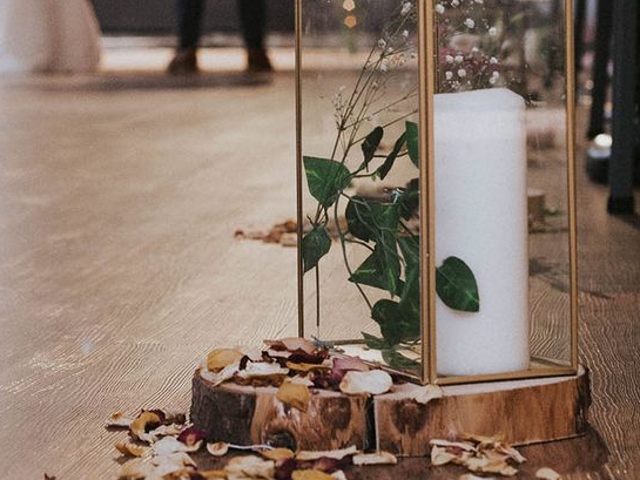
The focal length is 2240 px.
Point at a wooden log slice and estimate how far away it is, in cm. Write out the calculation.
Pixel: (392, 414)
Edge pixels: (195, 421), (586, 411)
Span in pixels = √((586 - 195)² + (421 - 411)²) = 391 px
Physical span ≈ 30.1 cm
Depth = focal length · physical span / span in pixels = 2240 · 30.1 / 391 = 172.4 cm
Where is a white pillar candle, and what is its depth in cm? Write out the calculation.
Pixel: (483, 227)
Edge pixels: (478, 90), (487, 372)
Span in pixels = √((487 - 478)² + (372 - 90)²) = 282 px
Physical span ≈ 22.2 cm
Depth = focal length · physical span / span in pixels = 2240 · 22.2 / 282 = 176.3 cm
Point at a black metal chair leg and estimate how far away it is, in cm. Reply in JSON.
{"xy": [625, 49], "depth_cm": 287.0}
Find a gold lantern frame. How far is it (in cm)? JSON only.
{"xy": [429, 168], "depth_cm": 171.7}
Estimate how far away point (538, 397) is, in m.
1.75
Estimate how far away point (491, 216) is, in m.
1.76
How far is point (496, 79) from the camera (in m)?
1.74
